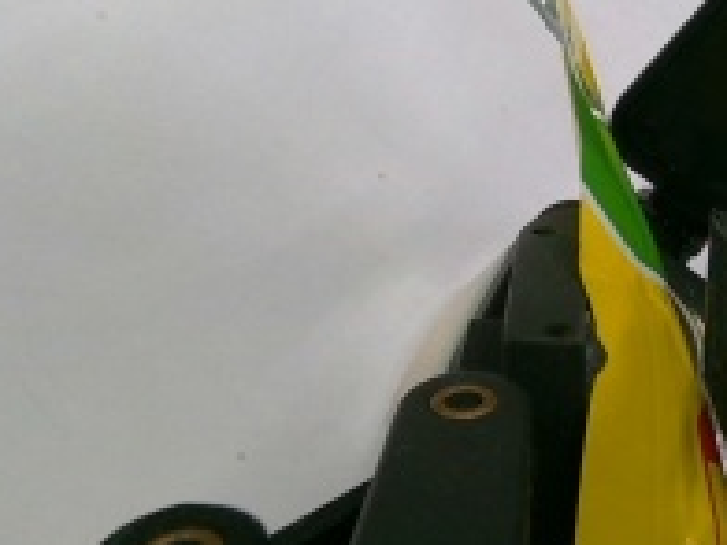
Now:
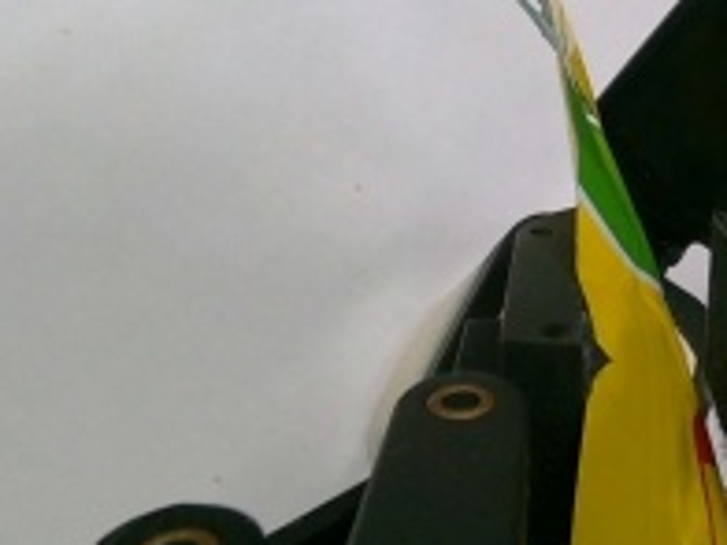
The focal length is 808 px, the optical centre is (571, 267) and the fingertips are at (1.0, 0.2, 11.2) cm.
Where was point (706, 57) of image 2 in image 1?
out of view
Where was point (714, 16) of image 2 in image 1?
out of view
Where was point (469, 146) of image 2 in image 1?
[489, 138]
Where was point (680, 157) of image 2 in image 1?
[702, 151]
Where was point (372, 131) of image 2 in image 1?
[395, 121]
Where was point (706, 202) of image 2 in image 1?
[720, 198]
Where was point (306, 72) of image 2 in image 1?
[329, 62]
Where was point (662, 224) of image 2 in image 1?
[690, 216]
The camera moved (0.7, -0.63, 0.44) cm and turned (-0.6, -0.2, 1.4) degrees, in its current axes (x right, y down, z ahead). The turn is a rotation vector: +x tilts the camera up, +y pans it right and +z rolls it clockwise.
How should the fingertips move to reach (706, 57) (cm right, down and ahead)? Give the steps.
Match in image 1: out of view, so can't triangulate
Depth by eye ≈ 18.9 cm
Right of the camera = (x - centre x) × depth / focal length = (706 - 571) × 18.9 / 808 = 3.2 cm
Down from the camera = (y - centre y) × depth / focal length = (57 - 267) × 18.9 / 808 = -4.9 cm
Offset = (right, down, depth) - fingertips = (3.2, -4.9, 18.9) - (1.0, 0.2, 11.2) = (2.2, -5.1, 7.7) cm
Between the fingers? no
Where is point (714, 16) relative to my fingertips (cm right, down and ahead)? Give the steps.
Match in image 1: out of view, so can't triangulate
Depth by eye ≈ 18.2 cm
Right of the camera = (x - centre x) × depth / focal length = (714 - 571) × 18.2 / 808 = 3.2 cm
Down from the camera = (y - centre y) × depth / focal length = (16 - 267) × 18.2 / 808 = -5.7 cm
Offset = (right, down, depth) - fingertips = (3.2, -5.7, 18.2) - (1.0, 0.2, 11.2) = (2.2, -5.9, 7.0) cm
Between the fingers? no
